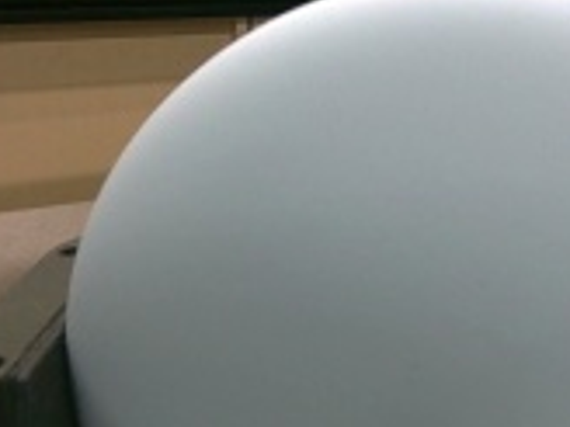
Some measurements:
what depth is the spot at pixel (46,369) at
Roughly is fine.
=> About 8 centimeters.
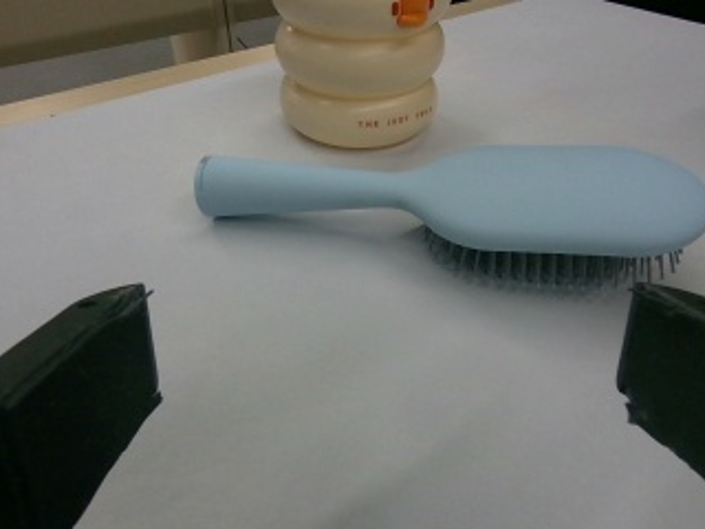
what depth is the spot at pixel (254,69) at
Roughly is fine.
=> About 40 centimeters.
